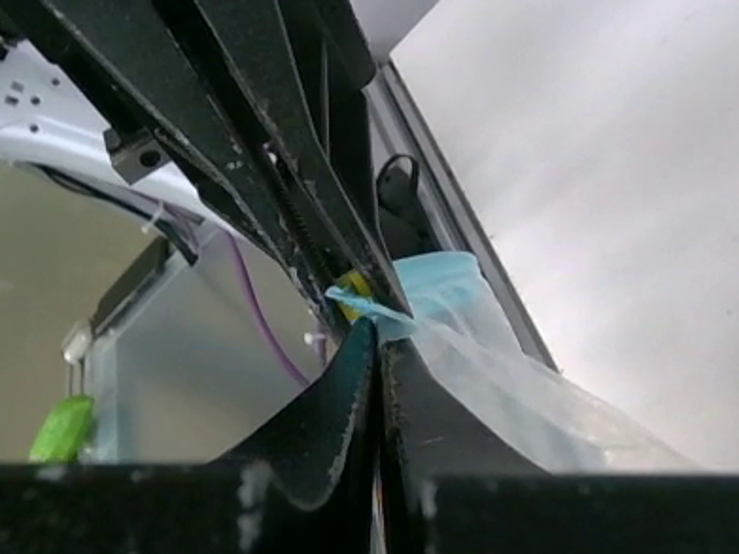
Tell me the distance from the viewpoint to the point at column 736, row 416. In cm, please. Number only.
36.1
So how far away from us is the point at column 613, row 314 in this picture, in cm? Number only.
43.1
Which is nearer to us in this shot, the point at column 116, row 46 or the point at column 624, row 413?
point at column 116, row 46
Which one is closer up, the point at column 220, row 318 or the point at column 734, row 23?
point at column 734, row 23
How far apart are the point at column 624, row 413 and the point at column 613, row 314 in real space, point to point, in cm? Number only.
6.1
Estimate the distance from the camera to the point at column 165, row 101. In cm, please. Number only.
15.7
